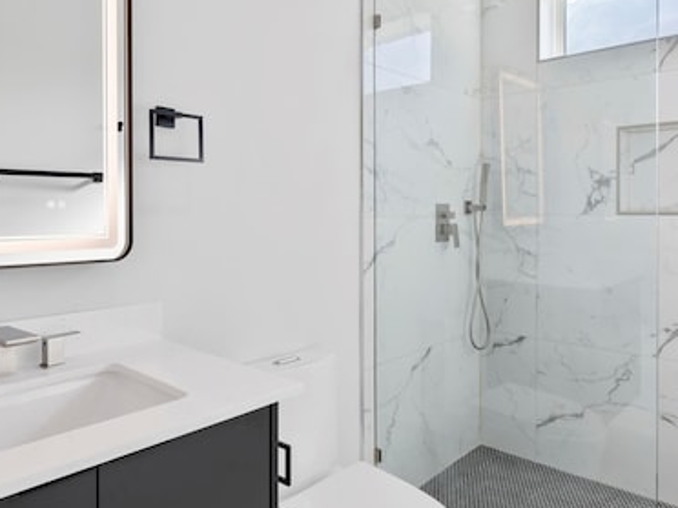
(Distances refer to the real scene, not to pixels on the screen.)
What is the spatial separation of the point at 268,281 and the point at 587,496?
1364 millimetres

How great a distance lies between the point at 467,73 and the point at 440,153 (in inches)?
12.6

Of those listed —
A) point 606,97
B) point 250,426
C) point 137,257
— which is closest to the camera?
point 250,426

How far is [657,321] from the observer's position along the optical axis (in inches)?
88.2

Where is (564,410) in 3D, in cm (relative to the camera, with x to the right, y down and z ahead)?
(79, 55, 222)

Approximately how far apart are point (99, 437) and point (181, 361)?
1.38 ft

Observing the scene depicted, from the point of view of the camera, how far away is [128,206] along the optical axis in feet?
4.44

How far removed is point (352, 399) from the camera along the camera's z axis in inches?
85.0

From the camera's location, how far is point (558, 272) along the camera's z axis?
219 centimetres

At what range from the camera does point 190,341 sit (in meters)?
1.56

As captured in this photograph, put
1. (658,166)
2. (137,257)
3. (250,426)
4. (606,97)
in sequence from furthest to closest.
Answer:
(658,166) > (606,97) > (137,257) > (250,426)

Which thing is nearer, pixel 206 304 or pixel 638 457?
pixel 206 304

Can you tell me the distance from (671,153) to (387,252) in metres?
1.17

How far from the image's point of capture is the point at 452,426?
240 centimetres

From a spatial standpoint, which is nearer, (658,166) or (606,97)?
(606,97)

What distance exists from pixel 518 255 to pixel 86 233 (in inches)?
61.1

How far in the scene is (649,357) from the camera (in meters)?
2.15

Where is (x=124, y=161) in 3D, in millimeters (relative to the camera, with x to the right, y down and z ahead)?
(-499, -217, 1342)

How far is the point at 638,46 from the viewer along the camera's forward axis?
194cm

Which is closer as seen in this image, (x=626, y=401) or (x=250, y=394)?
(x=250, y=394)

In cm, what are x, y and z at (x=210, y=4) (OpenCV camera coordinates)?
(-35, -67, 153)

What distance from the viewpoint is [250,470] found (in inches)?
43.0

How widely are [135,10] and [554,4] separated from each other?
1554 mm
